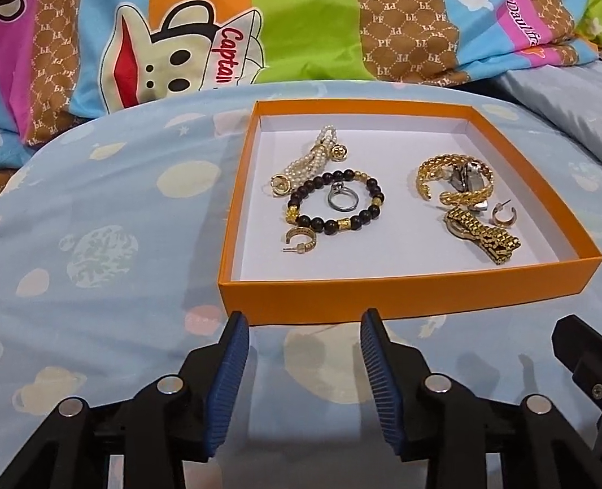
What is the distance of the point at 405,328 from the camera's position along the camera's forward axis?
157 mm

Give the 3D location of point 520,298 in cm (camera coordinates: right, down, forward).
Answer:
(11.7, 3.0, 15.7)

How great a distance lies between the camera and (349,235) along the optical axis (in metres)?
0.206

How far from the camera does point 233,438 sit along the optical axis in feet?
0.401

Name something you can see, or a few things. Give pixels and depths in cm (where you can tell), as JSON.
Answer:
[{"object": "white floor", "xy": [401, 245], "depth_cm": 19.9}, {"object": "gold hoop earring", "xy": [300, 240]}, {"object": "silver ring", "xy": [341, 199]}, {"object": "gold link-band watch", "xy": [484, 237]}, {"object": "braided gold cuff bangle", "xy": [433, 170]}]

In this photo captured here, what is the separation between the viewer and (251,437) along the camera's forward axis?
12.3 centimetres

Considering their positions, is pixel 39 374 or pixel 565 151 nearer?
pixel 39 374

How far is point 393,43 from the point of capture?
0.388 metres

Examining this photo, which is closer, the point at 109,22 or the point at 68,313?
the point at 68,313

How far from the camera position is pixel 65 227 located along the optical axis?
21.3 centimetres

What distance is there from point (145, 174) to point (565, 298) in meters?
0.307

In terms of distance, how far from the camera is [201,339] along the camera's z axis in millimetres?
156

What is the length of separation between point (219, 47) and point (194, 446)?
0.438m

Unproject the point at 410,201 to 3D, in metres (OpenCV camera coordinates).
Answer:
(0.075, -0.029, 0.229)

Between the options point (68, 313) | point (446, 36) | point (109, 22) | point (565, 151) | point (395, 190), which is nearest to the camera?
point (68, 313)

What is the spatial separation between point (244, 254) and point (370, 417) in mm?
110

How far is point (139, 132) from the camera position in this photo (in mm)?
305

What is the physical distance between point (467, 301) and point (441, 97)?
1.062 feet
